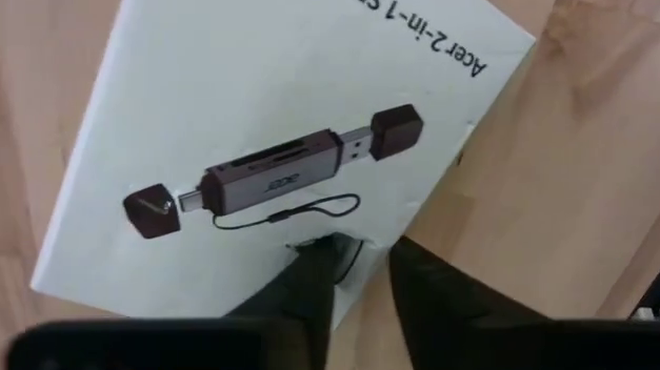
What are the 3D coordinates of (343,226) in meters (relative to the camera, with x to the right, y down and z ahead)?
(0.004, 0.012, 0.095)

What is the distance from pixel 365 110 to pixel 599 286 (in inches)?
6.31

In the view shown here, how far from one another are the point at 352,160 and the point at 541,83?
0.07 meters

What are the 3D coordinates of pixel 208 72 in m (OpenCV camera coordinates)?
(-0.026, -0.024, 0.072)

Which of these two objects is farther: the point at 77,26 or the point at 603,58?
the point at 603,58

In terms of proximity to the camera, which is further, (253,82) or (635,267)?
(635,267)

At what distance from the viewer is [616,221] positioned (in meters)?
0.14

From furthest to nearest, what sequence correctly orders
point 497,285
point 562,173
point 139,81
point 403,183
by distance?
1. point 497,285
2. point 562,173
3. point 403,183
4. point 139,81

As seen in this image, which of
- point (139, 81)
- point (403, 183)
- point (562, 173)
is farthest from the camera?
point (562, 173)

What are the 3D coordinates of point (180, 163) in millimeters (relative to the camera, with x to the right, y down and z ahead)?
(-35, -5, 80)

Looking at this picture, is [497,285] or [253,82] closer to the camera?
[253,82]

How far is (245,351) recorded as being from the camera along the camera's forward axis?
0.114ft

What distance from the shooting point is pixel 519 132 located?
11.7 cm

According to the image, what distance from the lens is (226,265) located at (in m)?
0.10

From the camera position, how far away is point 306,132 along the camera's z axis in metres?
0.08

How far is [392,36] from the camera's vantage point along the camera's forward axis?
0.08 m

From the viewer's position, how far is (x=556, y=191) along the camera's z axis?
13.1cm

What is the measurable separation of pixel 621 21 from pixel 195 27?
0.13 metres

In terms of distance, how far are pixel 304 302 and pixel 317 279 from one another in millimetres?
10

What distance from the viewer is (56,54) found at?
82 mm

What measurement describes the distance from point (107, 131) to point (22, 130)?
0.03m

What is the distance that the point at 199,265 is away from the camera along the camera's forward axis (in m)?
0.10

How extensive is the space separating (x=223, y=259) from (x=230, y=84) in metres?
0.05
